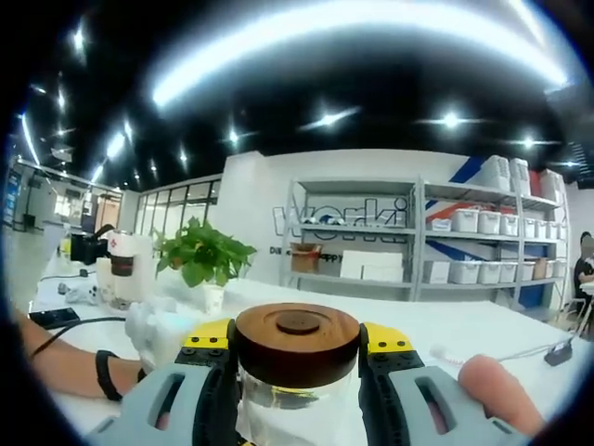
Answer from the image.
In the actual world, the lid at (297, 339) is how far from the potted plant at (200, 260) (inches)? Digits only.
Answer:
23.6
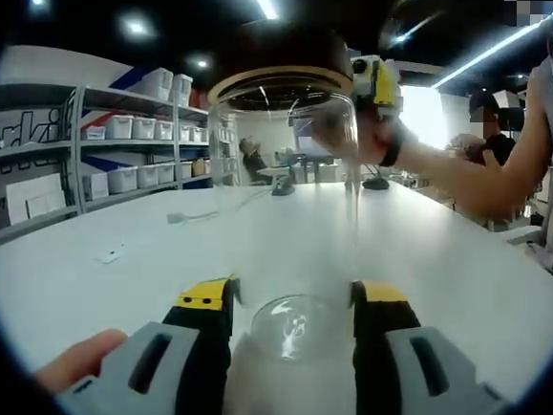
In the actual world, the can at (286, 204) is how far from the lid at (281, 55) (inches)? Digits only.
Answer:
2.3
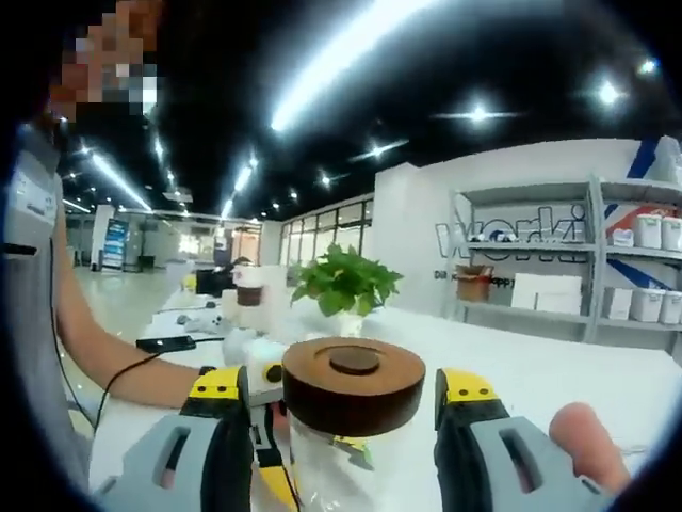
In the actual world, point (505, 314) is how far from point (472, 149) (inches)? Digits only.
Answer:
84.3
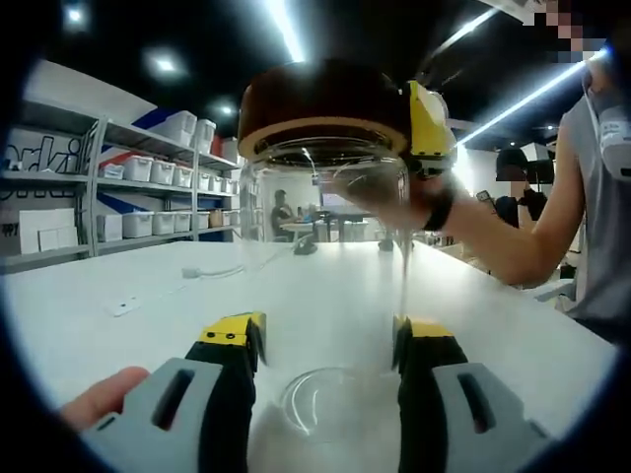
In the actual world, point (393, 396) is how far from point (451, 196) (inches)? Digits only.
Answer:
7.9
